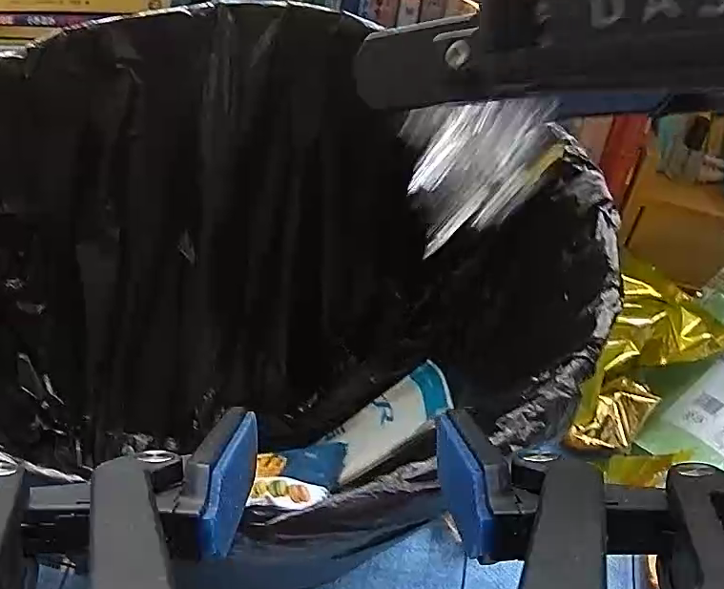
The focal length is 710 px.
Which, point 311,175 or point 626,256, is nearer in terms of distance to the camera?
point 311,175

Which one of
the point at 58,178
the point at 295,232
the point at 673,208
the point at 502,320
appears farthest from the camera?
the point at 673,208

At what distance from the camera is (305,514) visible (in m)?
0.16

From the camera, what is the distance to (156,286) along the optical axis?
366mm

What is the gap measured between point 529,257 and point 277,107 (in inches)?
6.04

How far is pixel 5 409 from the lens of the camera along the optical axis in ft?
1.00

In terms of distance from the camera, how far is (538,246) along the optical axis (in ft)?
0.93

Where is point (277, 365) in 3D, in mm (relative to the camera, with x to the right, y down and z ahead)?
(-47, 39, 393)

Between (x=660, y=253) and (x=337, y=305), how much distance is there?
32.6cm

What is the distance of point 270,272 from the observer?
38.1 centimetres

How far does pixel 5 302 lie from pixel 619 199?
45.0cm

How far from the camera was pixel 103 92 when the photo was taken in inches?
13.13

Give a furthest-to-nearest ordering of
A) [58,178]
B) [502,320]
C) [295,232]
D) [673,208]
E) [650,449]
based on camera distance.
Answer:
[673,208]
[650,449]
[295,232]
[58,178]
[502,320]

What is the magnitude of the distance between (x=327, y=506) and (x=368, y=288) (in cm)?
22.3

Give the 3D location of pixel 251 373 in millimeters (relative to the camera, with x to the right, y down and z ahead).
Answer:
(-61, 44, 391)

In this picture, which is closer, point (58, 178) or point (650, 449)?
point (58, 178)

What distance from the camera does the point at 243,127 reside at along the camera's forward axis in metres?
0.36

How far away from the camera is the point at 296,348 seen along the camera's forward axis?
0.39 metres

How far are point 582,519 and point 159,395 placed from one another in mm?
323

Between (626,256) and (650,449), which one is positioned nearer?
(650,449)

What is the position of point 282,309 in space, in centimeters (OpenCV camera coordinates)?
(-4.3, 0.8, 38.8)

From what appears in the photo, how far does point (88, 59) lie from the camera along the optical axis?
324mm

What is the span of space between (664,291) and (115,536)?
0.50 m
